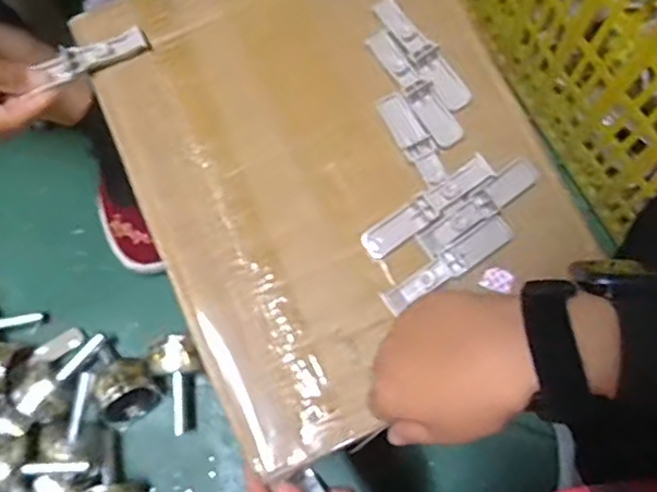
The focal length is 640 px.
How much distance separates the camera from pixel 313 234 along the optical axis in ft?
1.48

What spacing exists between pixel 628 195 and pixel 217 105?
17.50 inches

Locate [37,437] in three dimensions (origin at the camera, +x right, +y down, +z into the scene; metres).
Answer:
(-0.296, 0.195, 0.647)

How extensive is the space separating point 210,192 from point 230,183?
0.050ft

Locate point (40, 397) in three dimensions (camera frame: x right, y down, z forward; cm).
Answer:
(-29.9, 15.8, 66.1)

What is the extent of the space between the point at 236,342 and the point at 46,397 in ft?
1.11

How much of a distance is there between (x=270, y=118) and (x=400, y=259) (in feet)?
0.47

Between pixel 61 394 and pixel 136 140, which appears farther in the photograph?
pixel 61 394

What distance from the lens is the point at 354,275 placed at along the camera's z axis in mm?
438

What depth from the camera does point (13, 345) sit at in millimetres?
695

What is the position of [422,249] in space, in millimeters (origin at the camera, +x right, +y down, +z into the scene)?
(62, 3, 429)

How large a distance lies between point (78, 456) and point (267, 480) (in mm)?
327

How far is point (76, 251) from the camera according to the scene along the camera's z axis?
0.77m

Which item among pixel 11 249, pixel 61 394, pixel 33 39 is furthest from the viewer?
pixel 11 249

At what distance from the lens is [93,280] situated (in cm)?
76.1

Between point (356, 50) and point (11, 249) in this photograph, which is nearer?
point (356, 50)

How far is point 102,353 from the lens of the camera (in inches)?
28.10

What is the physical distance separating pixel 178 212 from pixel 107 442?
376 millimetres

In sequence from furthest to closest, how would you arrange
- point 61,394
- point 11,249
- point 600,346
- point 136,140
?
point 11,249 > point 61,394 > point 136,140 > point 600,346

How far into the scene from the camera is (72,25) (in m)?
0.50

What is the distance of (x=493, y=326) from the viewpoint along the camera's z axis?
0.31 m

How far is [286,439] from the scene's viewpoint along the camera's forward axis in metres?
0.42
